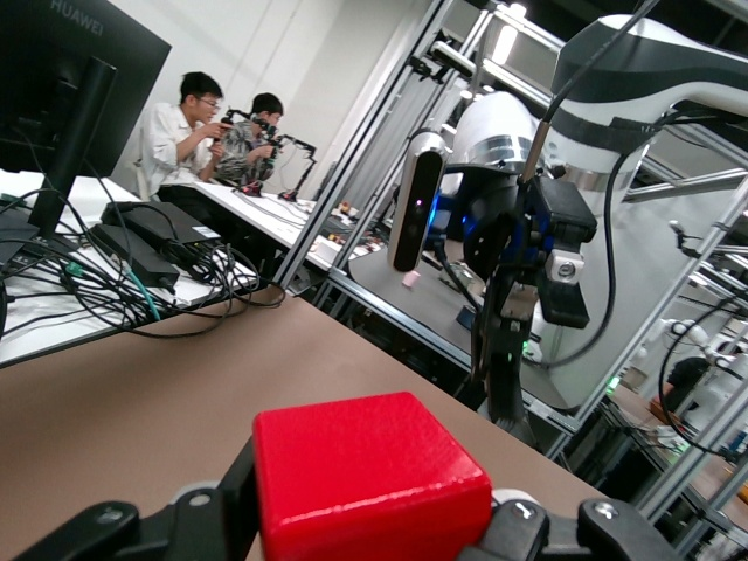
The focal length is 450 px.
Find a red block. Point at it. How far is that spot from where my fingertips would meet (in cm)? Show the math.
Where the fingertips would meet: pixel (349, 456), depth ≈ 16.4 cm
Red block: pixel (365, 479), depth ≈ 10.1 cm
Ahead = object depth - fingertip depth = 10.1 - 16.4 = -6.3 cm
Right of the fingertips ≈ 0.8 cm
Down from the fingertips ≈ -1.9 cm
Total distance = √(ahead² + right² + down²) = √((-6.3)² + 0.8² + (-1.9)²) = 6.6 cm
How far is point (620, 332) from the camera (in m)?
1.93
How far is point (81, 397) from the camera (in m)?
0.53
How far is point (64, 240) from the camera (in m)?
0.81
